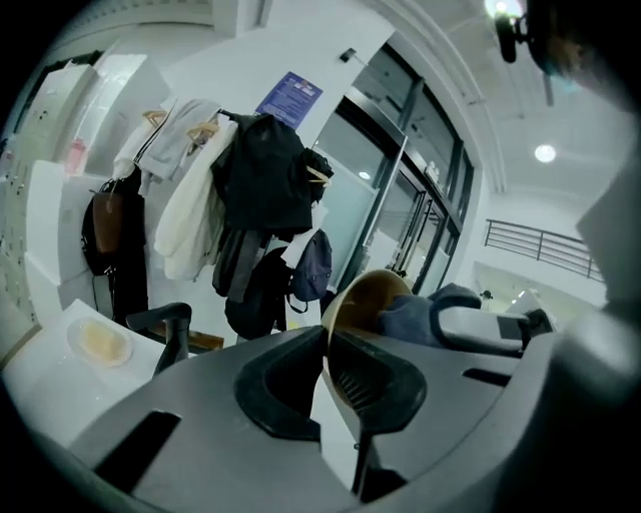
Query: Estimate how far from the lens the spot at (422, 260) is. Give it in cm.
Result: The camera is 223.9 cm from the spot at (422, 260).
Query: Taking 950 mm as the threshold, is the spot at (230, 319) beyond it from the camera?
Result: no
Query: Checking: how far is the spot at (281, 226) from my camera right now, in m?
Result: I'd say 0.549 m.
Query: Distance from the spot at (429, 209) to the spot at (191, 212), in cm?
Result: approx 262.2 cm
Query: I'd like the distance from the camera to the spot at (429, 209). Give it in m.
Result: About 1.967 m.
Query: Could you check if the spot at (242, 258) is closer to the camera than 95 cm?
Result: yes
